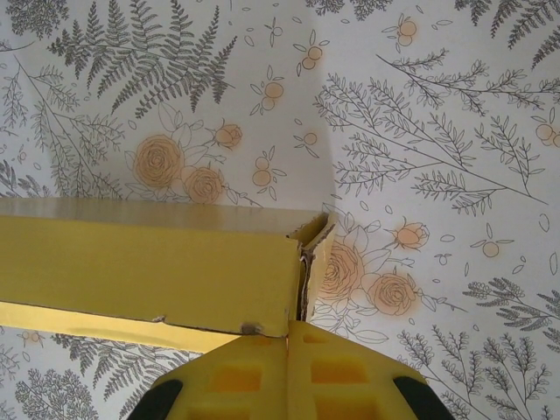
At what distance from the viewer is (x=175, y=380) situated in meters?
0.06

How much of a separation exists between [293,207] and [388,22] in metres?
0.14

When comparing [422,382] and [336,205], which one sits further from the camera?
[336,205]

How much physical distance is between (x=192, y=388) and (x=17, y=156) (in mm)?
304

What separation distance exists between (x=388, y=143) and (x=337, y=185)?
0.139 feet

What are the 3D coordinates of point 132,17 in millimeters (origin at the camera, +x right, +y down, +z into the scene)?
(-115, -148, 260)

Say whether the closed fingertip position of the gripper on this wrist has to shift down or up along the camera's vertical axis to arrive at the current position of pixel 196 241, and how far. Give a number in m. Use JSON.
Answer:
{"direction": "up", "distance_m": 0.027}

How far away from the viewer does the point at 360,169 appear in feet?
0.73

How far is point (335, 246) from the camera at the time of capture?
0.23 metres

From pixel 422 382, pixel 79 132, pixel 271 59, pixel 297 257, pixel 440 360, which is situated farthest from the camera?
pixel 79 132

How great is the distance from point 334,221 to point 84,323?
0.15 metres

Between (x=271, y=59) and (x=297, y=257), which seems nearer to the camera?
(x=297, y=257)

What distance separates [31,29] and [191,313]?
31.8cm

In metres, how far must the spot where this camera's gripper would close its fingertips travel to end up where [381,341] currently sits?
0.15

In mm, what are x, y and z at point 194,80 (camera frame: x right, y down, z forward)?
(-64, -95, 248)

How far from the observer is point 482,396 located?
0.21 meters

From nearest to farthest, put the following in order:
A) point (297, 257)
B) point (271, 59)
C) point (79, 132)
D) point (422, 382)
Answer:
1. point (422, 382)
2. point (297, 257)
3. point (271, 59)
4. point (79, 132)

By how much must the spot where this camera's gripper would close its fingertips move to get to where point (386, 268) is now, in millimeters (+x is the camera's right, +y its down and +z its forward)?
(65, 2, 126)

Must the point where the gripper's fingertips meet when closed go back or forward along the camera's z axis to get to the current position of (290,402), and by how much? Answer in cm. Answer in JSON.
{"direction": "back", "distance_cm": 3.6}

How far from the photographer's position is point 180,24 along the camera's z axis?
0.25 meters

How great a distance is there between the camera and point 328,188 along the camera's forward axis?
0.23 metres

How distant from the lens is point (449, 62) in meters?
0.21

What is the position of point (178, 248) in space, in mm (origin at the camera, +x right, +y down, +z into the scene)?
(-29, 11, 94)

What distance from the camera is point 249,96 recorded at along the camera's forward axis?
0.24 m

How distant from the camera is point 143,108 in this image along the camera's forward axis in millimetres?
256

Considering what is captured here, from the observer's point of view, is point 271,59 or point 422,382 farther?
point 271,59

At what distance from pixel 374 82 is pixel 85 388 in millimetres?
308
